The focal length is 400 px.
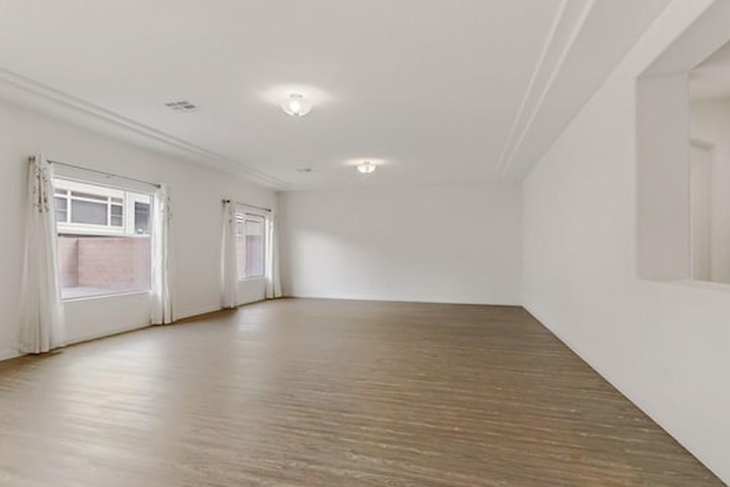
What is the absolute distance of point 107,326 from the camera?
16.9 feet

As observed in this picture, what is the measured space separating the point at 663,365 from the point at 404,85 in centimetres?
297

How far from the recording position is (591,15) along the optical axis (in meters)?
2.66

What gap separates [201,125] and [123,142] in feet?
4.47

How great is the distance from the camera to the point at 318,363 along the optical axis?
3937 mm

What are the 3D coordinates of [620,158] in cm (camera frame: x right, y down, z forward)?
(197, -65, 329)

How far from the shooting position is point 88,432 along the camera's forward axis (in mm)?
2301

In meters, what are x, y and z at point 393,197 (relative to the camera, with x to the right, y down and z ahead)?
(0.65, -1.08, 9.62)

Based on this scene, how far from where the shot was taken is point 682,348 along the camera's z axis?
2.38 m

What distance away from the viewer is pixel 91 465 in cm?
193

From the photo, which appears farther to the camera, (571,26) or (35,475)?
(571,26)

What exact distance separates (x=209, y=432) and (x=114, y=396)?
1102 mm

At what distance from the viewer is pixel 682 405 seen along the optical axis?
2368 mm

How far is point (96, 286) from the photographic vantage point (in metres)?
5.43

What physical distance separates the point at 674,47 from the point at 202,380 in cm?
412

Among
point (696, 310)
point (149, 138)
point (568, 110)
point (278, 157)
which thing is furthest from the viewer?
point (278, 157)

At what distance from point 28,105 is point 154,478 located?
166 inches

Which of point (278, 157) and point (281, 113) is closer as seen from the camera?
point (281, 113)

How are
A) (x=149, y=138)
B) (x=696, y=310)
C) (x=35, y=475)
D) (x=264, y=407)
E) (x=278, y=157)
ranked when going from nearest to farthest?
(x=35, y=475) < (x=696, y=310) < (x=264, y=407) < (x=149, y=138) < (x=278, y=157)

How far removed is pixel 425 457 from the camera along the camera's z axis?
6.97ft

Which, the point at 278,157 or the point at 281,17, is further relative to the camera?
the point at 278,157

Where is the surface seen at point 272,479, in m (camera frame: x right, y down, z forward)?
(-0.44, 1.13, 1.87)

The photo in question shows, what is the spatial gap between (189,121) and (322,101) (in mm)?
1768
